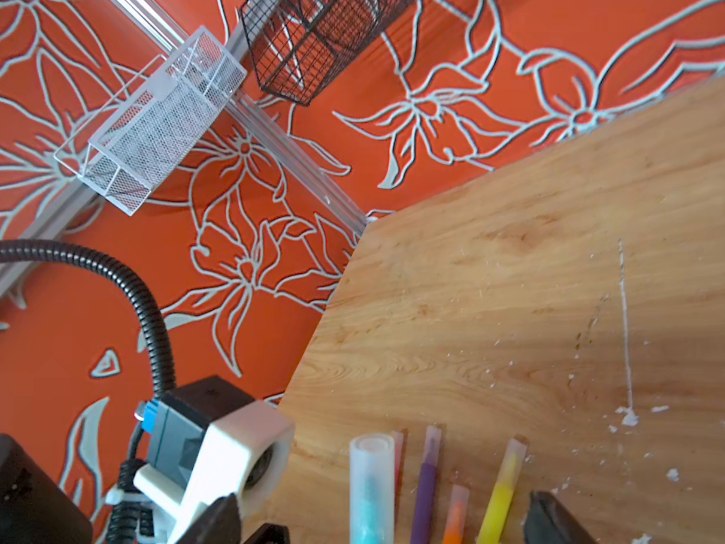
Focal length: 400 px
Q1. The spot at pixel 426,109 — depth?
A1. 65.1 cm

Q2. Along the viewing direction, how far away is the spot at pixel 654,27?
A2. 43.9 cm

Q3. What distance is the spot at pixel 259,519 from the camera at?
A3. 55.4 cm

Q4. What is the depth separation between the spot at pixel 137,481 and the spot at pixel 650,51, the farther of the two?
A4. 28.9 cm

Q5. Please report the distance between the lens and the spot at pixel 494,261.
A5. 50.9 cm

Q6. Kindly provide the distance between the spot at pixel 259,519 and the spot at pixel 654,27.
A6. 74.9 cm

